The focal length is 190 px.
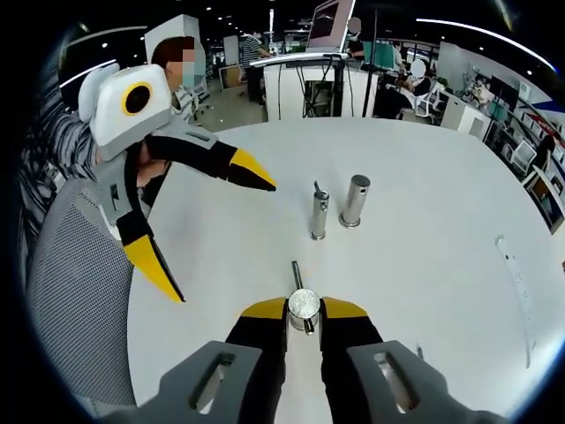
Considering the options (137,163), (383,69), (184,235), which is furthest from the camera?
(383,69)

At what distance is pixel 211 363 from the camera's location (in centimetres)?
4.3

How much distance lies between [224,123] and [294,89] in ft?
4.098

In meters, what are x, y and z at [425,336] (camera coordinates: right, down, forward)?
(0.134, 0.123, 0.124)

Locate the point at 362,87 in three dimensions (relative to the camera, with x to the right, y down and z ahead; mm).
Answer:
(699, -1317, 1480)

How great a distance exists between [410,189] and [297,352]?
27.7 centimetres

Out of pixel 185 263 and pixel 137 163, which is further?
pixel 185 263

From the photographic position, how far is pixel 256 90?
9.322 ft

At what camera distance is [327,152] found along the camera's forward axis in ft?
1.059

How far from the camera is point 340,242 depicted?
0.204 m

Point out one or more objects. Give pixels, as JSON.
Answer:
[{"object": "cotter pin", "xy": [296, 275]}]

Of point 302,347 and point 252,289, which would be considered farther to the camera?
point 252,289

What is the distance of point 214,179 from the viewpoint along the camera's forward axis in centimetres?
28.4

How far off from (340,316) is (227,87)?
5363mm

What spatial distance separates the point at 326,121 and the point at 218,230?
37.0 centimetres

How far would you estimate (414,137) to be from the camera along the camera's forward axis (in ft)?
1.275

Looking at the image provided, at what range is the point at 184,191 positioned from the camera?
272 mm

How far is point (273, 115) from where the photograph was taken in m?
1.854
